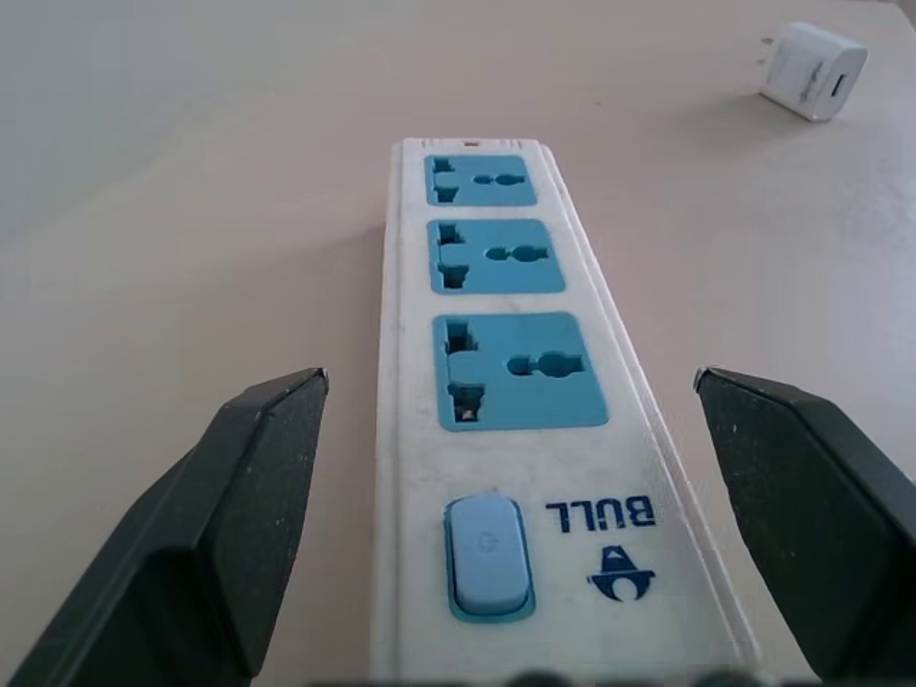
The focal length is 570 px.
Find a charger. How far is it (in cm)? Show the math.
Position in the image: (812, 69)
Endpoints: (767, 55), (852, 89)
Apparent span = √((852 − 767)² + (89 − 55)²) = 92 px
Physical span ≈ 4.6 cm
Depth = focal length × physical span / apparent span = 570 × 4.6 / 92 = 28.5 cm
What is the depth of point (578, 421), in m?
0.106
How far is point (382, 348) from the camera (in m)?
0.116
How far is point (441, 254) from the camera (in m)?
0.143
